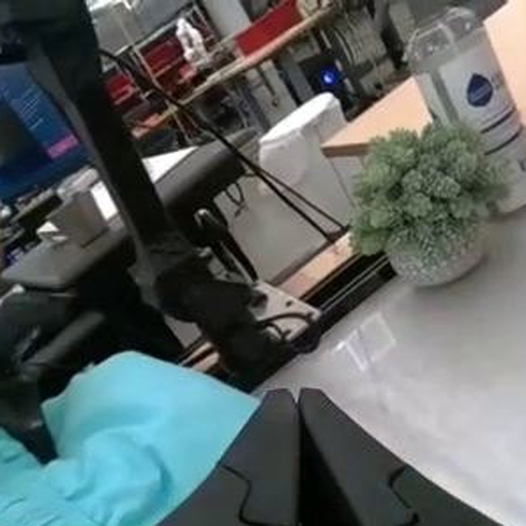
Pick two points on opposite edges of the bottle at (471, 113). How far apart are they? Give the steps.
True size ≈ 5.7 cm
Edge pixels: (448, 123), (510, 98)
Size in pixels = √((510 − 448)² + (123 − 98)²) = 67 px
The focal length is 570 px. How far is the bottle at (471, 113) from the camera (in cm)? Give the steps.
Depth = focal length × true size ÷ size in pixels = 570 × 5.7 ÷ 67 = 48.5 cm
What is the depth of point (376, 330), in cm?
55.1
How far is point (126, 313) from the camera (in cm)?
92.4
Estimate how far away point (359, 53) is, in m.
3.60
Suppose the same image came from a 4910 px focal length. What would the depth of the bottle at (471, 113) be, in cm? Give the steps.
Depth = focal length × true size ÷ size in pixels = 4910 × 5.7 ÷ 67 = 417.7 cm
